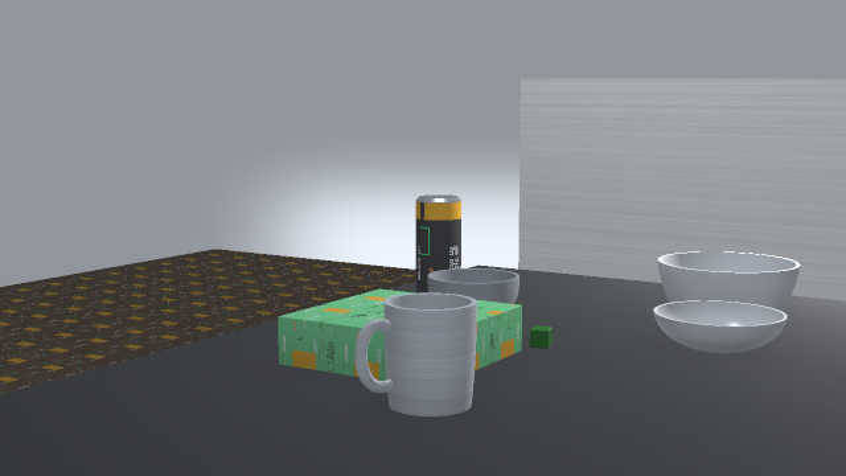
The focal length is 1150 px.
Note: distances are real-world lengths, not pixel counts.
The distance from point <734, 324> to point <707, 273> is 65 mm.
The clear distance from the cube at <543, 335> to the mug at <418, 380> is 194 mm.
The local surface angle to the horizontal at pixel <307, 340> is 90 deg.
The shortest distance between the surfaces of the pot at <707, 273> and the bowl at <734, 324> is 19 mm.
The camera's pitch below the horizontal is 8 deg.
